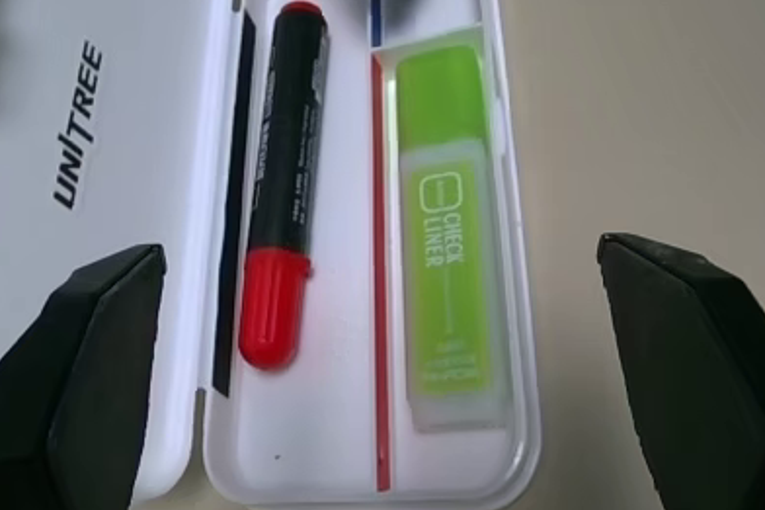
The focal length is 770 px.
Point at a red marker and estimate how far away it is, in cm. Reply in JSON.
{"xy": [276, 262], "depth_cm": 21.4}
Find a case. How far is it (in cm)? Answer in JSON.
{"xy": [94, 77], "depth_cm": 21.7}
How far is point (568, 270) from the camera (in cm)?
20.0
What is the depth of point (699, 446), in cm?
9.1
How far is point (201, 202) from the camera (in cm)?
23.4
